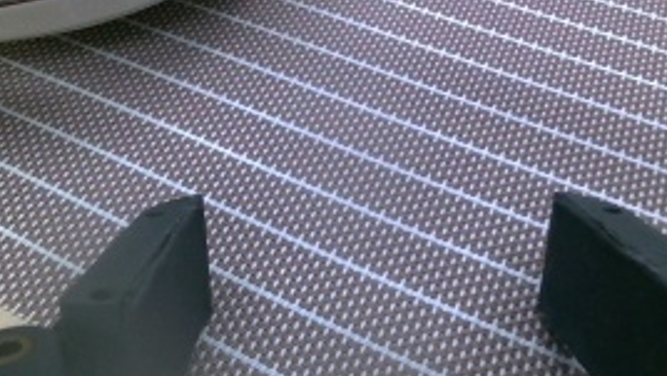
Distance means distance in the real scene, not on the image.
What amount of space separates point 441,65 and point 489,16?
2.4 centimetres

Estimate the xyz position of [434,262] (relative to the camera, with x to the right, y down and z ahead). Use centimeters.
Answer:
(2.1, 1.5, 11.1)

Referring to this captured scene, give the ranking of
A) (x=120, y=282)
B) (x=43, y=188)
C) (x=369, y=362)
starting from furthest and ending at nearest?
1. (x=43, y=188)
2. (x=369, y=362)
3. (x=120, y=282)

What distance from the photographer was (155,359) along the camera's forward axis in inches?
2.56

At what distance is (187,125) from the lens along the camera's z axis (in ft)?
0.424

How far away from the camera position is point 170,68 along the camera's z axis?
0.139m

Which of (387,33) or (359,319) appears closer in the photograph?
(359,319)

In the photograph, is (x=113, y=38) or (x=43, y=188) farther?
(x=113, y=38)

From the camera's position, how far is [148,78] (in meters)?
0.137

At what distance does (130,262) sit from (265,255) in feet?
0.157

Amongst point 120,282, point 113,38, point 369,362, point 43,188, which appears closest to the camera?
point 120,282

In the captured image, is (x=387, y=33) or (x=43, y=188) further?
(x=387, y=33)

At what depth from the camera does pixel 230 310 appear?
0.106 m

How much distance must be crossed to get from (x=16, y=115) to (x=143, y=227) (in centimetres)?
7.9

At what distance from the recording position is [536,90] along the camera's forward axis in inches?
5.29

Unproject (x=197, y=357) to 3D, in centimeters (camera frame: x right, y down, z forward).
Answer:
(-2.6, 3.2, 10.1)

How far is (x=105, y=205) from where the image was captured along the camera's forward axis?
11.8 cm

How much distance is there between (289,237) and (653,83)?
9.9 cm

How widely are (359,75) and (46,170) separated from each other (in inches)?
3.06

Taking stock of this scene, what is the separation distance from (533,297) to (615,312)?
1.28 inches

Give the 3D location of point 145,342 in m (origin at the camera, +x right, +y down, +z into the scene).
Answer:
(-0.022, 0.018, 0.062)

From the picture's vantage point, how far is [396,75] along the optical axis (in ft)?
0.450

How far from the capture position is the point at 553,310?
0.324 feet
